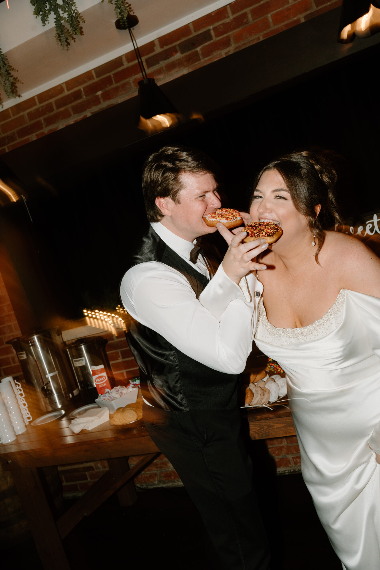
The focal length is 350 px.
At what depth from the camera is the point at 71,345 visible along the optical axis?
2.98 m

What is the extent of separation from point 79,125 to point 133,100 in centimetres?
57

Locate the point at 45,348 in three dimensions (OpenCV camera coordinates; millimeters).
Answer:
(-1246, 546, 2988)

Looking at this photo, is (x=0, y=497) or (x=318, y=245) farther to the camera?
(x=0, y=497)

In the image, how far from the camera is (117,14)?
2.43 meters

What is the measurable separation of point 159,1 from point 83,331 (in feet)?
8.96

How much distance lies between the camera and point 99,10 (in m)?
2.49

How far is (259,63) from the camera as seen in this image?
259 cm

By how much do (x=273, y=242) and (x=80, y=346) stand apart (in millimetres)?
2007

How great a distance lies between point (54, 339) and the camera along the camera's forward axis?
311cm

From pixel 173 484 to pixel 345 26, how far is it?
12.8ft

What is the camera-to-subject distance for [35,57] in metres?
2.89

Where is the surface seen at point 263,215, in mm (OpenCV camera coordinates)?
(344, -325, 1628)

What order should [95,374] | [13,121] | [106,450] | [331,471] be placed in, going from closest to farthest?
1. [331,471]
2. [106,450]
3. [95,374]
4. [13,121]

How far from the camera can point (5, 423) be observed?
2.62 meters

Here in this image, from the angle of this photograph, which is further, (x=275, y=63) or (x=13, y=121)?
(x=13, y=121)

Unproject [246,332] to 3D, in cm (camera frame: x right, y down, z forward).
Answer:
(24, 20, 151)

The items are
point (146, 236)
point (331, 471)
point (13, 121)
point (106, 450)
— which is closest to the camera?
point (331, 471)

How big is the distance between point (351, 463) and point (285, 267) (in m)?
0.93

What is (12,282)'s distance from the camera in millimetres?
3357

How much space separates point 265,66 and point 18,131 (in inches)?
95.2

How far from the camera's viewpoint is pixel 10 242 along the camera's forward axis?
328cm
